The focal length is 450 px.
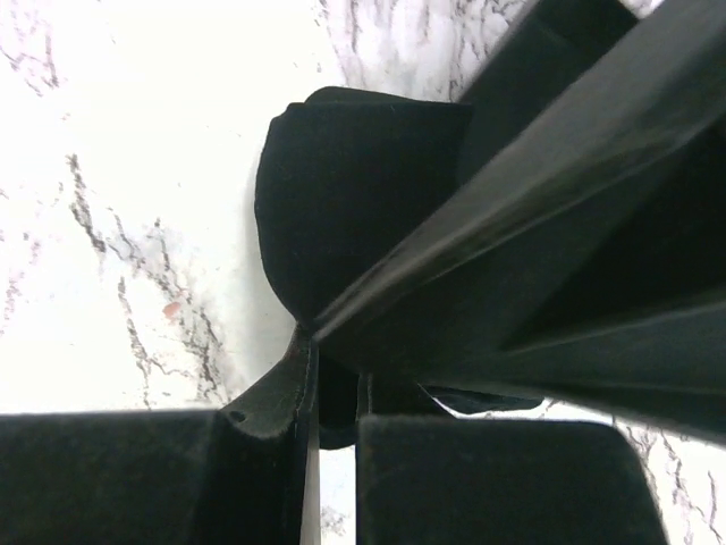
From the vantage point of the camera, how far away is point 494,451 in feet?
0.105

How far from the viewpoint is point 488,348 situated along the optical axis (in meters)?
0.080

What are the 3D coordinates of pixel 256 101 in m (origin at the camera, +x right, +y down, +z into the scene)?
(-0.036, -0.057, 0.145)

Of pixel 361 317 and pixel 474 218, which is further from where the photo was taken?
pixel 361 317

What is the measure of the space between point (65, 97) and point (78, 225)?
38 millimetres

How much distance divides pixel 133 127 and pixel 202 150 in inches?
0.84

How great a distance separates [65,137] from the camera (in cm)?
13.4

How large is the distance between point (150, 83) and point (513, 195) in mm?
126

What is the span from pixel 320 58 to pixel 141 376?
12.3 centimetres

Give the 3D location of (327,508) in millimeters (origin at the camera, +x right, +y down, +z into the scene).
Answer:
(-7, 43, 81)

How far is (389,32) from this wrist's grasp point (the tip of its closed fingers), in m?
0.104

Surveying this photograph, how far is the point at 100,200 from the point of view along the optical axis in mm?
139

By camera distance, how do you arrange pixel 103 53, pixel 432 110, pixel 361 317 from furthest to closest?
1. pixel 103 53
2. pixel 432 110
3. pixel 361 317

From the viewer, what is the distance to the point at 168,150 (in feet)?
0.463

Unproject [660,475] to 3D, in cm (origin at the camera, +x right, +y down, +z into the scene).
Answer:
(14.7, 10.0, 22.0)

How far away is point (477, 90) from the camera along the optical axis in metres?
0.130

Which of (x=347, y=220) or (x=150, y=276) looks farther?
(x=150, y=276)

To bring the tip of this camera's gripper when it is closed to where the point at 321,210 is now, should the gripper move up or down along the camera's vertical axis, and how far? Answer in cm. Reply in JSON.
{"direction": "up", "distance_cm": 3.6}

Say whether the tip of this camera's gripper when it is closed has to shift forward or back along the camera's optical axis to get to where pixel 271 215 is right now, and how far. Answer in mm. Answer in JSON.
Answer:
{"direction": "back", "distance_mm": 29}

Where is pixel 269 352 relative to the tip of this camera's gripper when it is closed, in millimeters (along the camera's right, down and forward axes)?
(-29, 8, 11)

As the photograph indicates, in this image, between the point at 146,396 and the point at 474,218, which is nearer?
the point at 474,218

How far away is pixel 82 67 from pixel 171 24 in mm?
30

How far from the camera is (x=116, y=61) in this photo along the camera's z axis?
0.438 ft

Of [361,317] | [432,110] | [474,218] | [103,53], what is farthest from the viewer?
[103,53]

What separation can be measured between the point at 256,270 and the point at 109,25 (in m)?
0.086

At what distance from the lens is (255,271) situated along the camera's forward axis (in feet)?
0.506

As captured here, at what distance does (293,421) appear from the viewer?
71 millimetres
